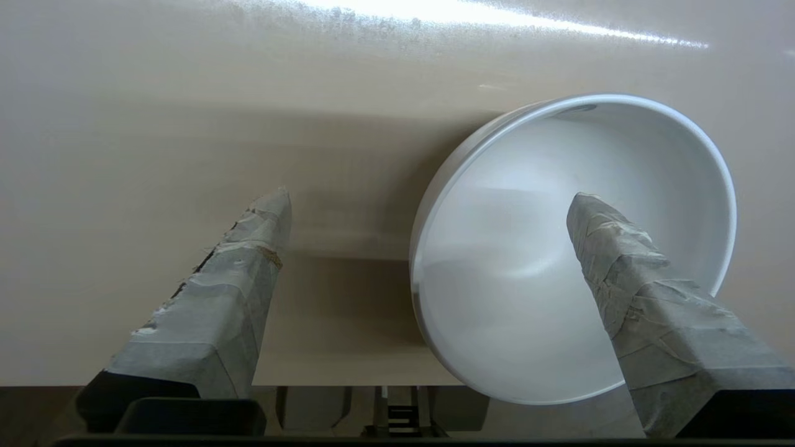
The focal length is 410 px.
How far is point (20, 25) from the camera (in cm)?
15.3
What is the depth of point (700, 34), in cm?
19.6
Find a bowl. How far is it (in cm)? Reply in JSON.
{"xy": [644, 169], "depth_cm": 16.5}
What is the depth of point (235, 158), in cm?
18.1
